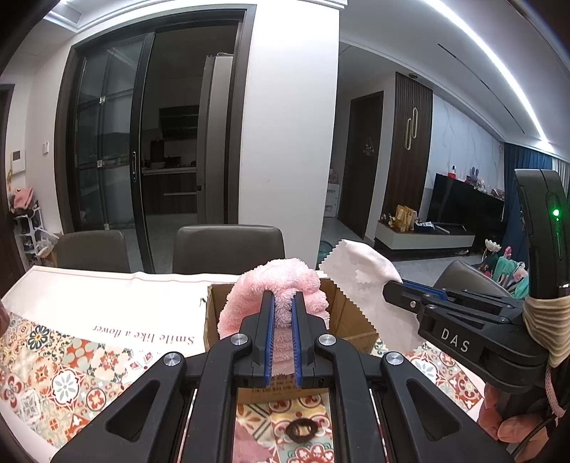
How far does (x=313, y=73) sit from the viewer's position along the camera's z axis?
1.110 m

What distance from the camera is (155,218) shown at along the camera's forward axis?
3.071 m

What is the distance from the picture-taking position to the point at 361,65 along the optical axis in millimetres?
2213

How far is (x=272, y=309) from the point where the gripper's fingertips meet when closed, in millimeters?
27

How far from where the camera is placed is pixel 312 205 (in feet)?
4.919

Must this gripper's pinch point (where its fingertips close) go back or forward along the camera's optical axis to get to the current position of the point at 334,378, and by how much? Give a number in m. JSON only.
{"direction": "back", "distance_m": 0.068}

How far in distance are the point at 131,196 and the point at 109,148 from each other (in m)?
0.429

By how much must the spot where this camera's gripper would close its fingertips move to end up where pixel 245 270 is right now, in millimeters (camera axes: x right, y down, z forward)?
(-120, 56, 577)

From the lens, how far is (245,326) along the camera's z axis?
91 mm

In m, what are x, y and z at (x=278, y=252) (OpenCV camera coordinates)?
(-0.013, 0.034, 0.728)

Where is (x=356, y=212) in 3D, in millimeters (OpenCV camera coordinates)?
(1122, -460, 3180)

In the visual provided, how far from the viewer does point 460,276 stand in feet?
1.718

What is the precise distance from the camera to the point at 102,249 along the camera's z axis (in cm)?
57.9

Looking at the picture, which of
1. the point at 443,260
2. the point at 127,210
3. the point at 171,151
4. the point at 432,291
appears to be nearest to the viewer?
the point at 432,291

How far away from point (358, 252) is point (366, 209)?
296.8 cm

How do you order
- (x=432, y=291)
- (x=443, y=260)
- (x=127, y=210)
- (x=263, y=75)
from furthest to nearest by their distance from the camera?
(x=443, y=260) > (x=127, y=210) > (x=263, y=75) > (x=432, y=291)

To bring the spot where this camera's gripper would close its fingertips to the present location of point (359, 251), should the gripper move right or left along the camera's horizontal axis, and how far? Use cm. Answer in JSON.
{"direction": "right", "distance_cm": 6.6}

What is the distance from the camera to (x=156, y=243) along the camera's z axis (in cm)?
231.7

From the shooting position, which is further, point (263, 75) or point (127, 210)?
point (127, 210)

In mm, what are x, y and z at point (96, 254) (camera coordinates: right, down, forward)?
(-666, 43, 571)

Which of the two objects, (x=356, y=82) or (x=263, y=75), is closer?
(x=263, y=75)

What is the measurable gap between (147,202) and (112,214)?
189.3 centimetres

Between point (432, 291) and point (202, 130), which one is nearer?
point (432, 291)

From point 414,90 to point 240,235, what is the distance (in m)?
2.862

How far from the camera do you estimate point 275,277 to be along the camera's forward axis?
0.128 m

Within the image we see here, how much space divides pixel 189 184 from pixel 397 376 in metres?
3.456

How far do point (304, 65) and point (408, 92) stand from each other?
176.0cm
